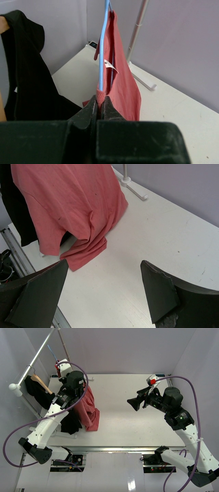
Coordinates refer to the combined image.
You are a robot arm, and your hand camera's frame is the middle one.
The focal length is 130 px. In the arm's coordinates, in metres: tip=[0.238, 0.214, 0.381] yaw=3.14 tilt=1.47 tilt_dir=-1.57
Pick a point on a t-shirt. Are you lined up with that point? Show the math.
T-shirt: at (68, 205)
Going straight down, the gripper lands at: (118, 311)
Offset right in the image ~ -0.134 m
Offset up in the image ~ 0.268 m
Image right, in the arm's axes = (cos(yaw), sin(yaw)) = (cos(3.14), sin(3.14)) = (-1.000, 0.002)
Image up, in the arm's axes = (-sin(yaw), cos(yaw)) = (-0.002, -1.000)
Move = offset right * image right + offset up * image up = -0.134 * (-1.000, 0.002) + 0.268 * (-0.002, -1.000) = (0.133, -0.268) m
New position = tip + move = (0.238, 0.214) + (0.133, -0.268) = (0.371, -0.054) m
Distance to move = sqrt(0.133**2 + (-0.268)**2) = 0.299 m
Lined up (within 0.02 m)? 0.299 >= 0.02, so no
